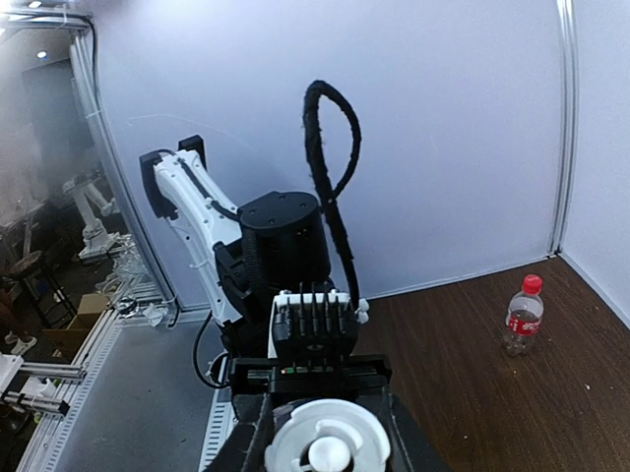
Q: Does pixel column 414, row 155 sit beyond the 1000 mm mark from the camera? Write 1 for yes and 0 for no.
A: 0
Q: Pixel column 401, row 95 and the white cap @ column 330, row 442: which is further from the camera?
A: Comparing pixel column 401, row 95 with the white cap @ column 330, row 442, the object at greater depth is pixel column 401, row 95.
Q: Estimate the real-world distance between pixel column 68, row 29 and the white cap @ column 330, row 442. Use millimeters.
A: The real-world distance between pixel column 68, row 29 and the white cap @ column 330, row 442 is approximately 746 mm.
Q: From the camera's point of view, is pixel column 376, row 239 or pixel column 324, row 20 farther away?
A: From the camera's viewpoint, the farther of pixel column 324, row 20 and pixel column 376, row 239 is pixel column 376, row 239.
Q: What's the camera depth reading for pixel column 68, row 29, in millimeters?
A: Along the camera's viewing axis, pixel column 68, row 29 is 428 mm out.
